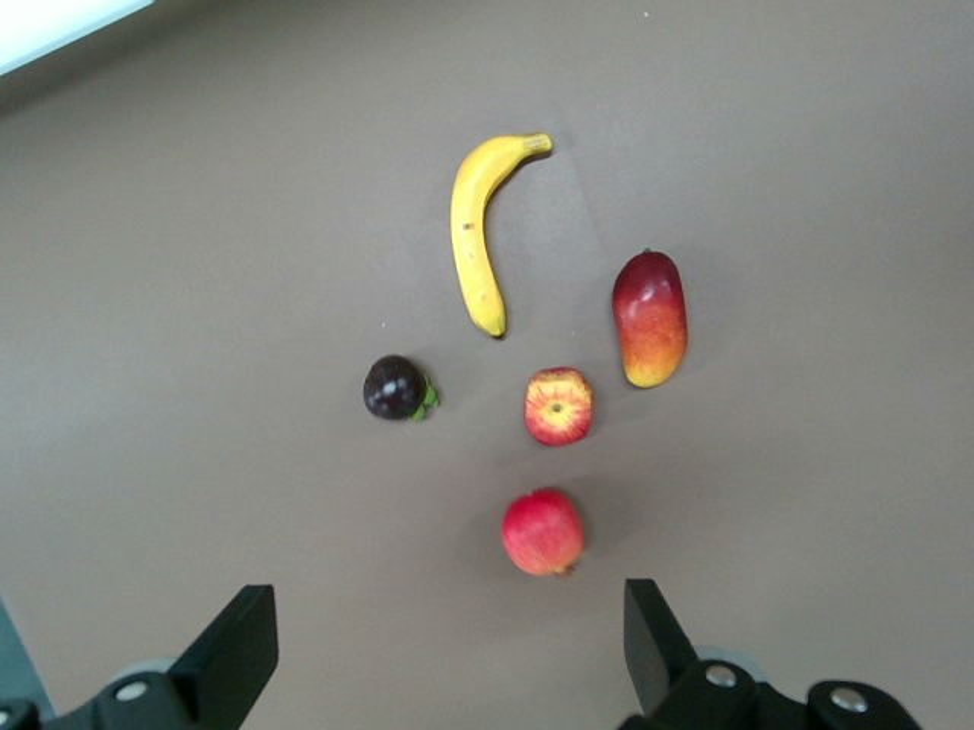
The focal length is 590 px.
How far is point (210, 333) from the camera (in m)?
0.61
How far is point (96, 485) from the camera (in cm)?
64.1
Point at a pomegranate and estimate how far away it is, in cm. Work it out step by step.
Pixel: (542, 539)
Endpoints: (539, 489), (544, 574)
Size in pixels = √((544 − 539)² + (574 − 489)²) = 85 px
True size ≈ 7.8 cm
Depth = focal length × true size / size in pixels = 590 × 7.8 / 85 = 54.1 cm
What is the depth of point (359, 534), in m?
0.62
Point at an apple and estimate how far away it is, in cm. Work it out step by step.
Pixel: (559, 391)
Endpoints: (558, 367), (558, 444)
Size in pixels = 444 − 367 = 77 px
True size ≈ 7.1 cm
Depth = focal length × true size / size in pixels = 590 × 7.1 / 77 = 54.4 cm
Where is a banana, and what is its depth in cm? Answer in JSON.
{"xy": [495, 158], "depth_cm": 52.9}
